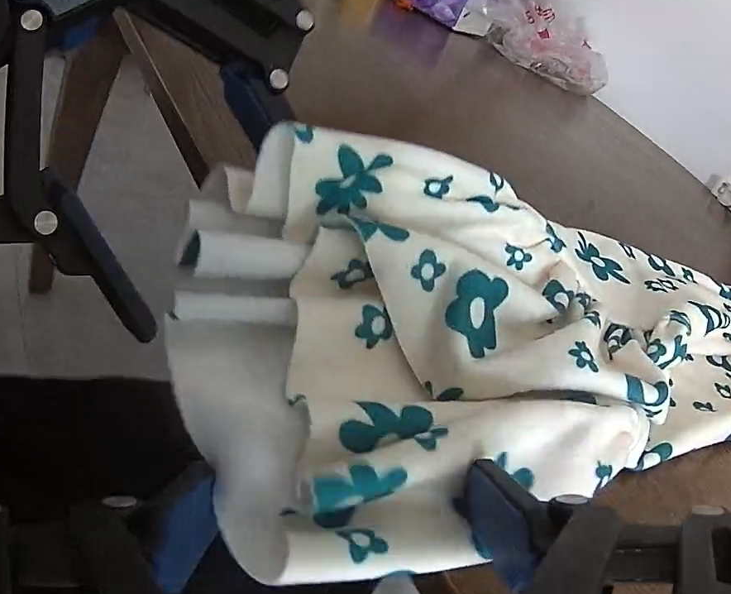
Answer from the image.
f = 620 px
[request] depth check: the spot at pixel (201,20) beyond the spot at pixel (365,126)? True or false?
[reply] False.
[request] What distance separates the spot at pixel (329,327) from the camera? Reply in plain English.
[reply] I'd estimate 18.1 centimetres.
[request] Depth to the spot at pixel (461,262), please. Reply in plain English.
[reply] Approximately 18.9 centimetres.
[request] Camera-to-spot at pixel (716,194) range? Reply in plain English.
[reply] Depth: 78.6 centimetres.
[request] Out of the spot at pixel (703,501) and the spot at pixel (364,414), which one is the farther away? Reply in plain English.
[reply] My answer is the spot at pixel (703,501).
[request] How far are the spot at pixel (201,20) and the spot at pixel (716,194) from each other? Reply in plain English.
[reply] It comes to 82.0 centimetres.
